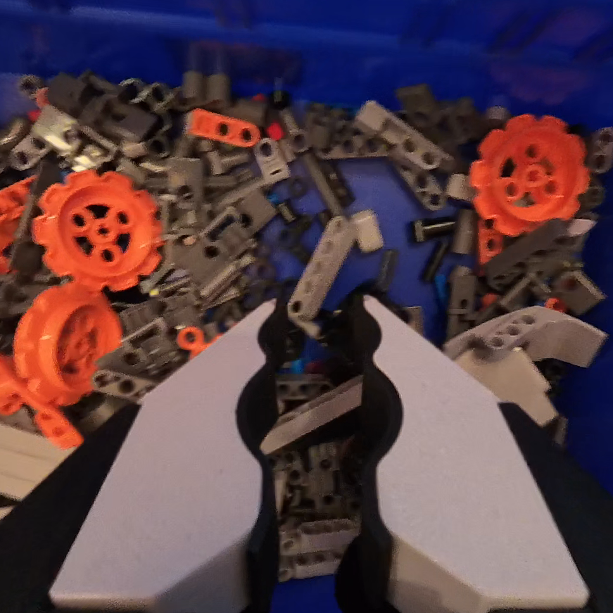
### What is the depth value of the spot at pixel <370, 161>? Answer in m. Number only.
0.194

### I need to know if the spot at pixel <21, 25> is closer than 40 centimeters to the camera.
Yes.

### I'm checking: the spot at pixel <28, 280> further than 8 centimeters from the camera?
Yes.

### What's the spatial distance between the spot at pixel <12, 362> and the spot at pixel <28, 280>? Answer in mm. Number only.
29

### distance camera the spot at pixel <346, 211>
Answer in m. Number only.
0.196

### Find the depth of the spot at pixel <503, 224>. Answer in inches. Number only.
7.1

